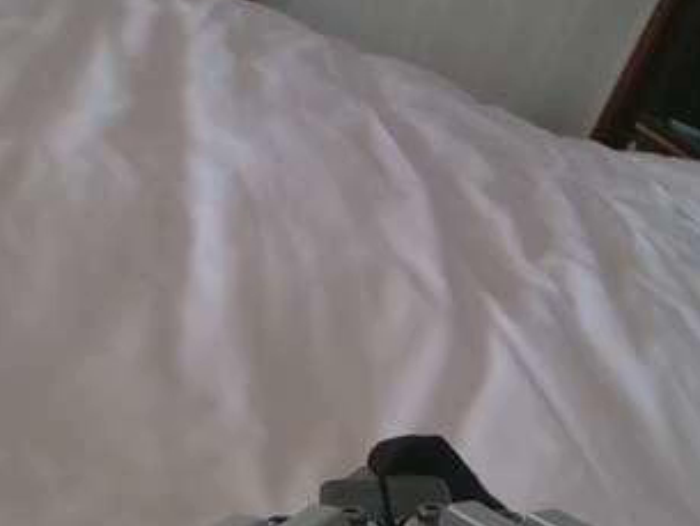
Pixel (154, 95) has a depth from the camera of 30.9 inches.
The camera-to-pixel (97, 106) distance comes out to 27.3 inches.
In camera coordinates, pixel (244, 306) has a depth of 19.6 inches.
